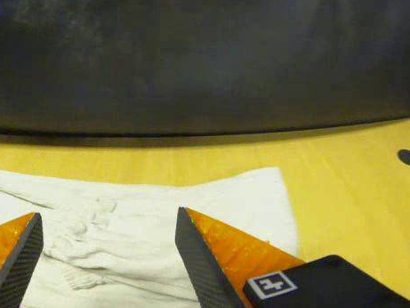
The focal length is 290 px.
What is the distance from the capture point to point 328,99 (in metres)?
0.509

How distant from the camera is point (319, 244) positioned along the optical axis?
0.349 meters

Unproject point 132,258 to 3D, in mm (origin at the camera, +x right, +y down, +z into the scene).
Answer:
(-67, 130, 282)

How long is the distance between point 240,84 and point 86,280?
38.9 centimetres

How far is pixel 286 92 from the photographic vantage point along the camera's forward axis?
1.589 feet

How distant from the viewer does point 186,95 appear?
46.3 centimetres

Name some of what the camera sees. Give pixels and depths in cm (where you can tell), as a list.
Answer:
- bench [360, 198]
- trousers [113, 242]: 30.1 cm

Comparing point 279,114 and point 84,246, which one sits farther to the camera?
point 279,114

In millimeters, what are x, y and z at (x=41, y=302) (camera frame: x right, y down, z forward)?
(-151, 197, 236)

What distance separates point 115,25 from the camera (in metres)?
0.351

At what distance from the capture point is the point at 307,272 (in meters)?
0.096

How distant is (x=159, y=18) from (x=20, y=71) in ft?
0.822

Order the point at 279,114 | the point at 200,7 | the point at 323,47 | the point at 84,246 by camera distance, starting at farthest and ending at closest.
the point at 279,114
the point at 323,47
the point at 200,7
the point at 84,246

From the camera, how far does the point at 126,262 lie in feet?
0.902

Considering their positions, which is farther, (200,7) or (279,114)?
(279,114)

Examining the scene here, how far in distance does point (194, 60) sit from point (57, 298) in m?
0.408

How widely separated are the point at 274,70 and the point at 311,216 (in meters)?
0.264

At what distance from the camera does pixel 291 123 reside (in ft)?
1.776
